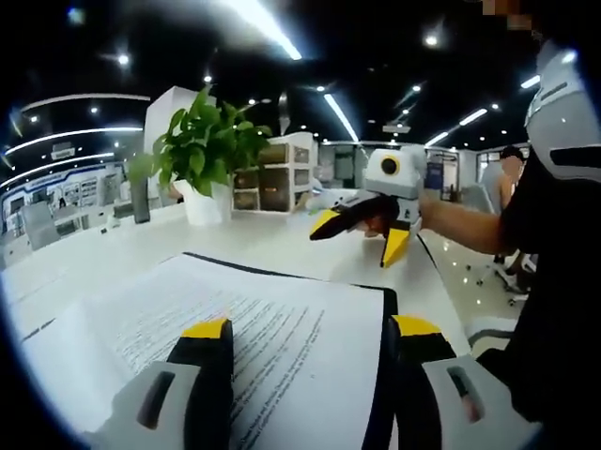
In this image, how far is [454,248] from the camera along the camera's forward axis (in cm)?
28.9

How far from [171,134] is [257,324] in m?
0.488

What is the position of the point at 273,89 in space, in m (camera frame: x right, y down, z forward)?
(-0.665, -2.784, 3.231)

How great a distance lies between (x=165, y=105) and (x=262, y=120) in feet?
8.232

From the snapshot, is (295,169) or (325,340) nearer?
(325,340)

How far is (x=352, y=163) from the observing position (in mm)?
5215

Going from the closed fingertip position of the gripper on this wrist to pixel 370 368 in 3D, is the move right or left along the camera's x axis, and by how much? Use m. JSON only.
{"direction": "right", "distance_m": 0.042}

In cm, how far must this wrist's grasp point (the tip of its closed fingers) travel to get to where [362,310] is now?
6.4

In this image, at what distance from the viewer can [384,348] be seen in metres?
0.113

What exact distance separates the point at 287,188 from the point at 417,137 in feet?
19.390

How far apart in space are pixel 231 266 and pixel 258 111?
4.890 metres

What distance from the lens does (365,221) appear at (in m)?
0.265

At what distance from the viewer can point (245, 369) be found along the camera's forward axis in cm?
9.8

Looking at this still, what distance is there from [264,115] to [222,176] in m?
4.730

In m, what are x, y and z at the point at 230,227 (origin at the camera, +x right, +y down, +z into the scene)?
(-0.181, -0.003, 0.446)

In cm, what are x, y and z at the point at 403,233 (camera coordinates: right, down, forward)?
(10.8, 0.6, 20.4)

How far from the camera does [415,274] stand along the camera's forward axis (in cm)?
21.8

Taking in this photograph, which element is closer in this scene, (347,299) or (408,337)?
(408,337)

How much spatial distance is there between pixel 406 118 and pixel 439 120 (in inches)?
39.02

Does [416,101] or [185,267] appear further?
[416,101]

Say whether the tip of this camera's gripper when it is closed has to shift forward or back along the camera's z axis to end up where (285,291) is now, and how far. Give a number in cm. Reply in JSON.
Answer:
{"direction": "forward", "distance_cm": 6.9}

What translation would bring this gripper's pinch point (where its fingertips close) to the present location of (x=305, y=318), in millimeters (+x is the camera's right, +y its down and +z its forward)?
(1, 23, 28)

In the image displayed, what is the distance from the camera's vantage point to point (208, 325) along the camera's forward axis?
0.304 feet

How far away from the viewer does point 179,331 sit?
12.1 cm

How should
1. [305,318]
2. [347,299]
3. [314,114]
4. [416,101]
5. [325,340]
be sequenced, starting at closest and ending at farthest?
1. [325,340]
2. [305,318]
3. [347,299]
4. [416,101]
5. [314,114]

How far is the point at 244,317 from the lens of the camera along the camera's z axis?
0.151 metres

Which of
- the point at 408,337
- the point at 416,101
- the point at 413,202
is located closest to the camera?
the point at 408,337
